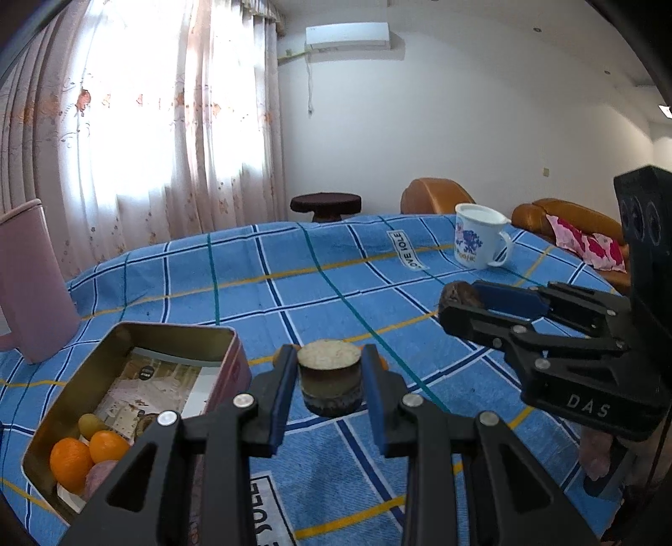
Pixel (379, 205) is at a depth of 241.5 centimeters.
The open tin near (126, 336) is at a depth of 20.2 centimeters.
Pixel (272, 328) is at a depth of 27.0 centimeters.
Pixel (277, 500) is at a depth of 11.3 centimeters.
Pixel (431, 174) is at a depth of 218.3 centimeters.
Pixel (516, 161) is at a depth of 190.0 centimeters.
